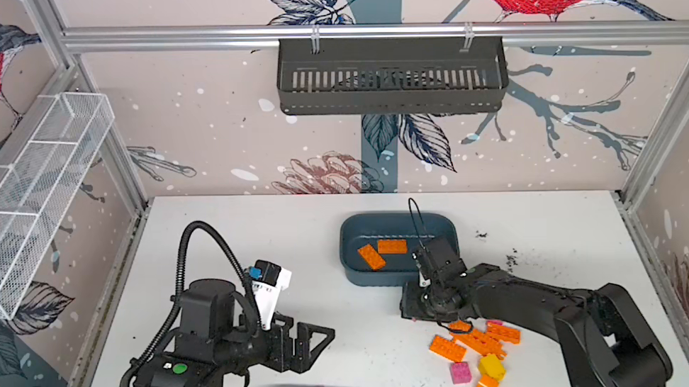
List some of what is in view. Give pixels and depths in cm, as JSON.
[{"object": "yellow small lego brick", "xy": [493, 366], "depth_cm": 93.8}, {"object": "black hanging wire basket", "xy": [342, 76], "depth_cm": 110.3}]
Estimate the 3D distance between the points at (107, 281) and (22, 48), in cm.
50.1
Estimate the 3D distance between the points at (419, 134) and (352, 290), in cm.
39.0
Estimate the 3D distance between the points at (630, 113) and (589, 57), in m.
0.178
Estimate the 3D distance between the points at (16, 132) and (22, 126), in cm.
1.8
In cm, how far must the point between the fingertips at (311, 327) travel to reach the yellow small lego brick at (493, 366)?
35.9
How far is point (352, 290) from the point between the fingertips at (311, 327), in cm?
29.3
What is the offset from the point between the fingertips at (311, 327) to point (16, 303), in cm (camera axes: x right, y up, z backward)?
-38.1, 5.1, 11.5
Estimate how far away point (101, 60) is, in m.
1.021
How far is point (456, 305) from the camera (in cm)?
76.1
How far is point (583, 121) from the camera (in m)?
1.141
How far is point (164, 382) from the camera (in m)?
0.568
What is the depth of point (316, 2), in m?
0.953
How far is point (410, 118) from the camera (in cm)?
114.7
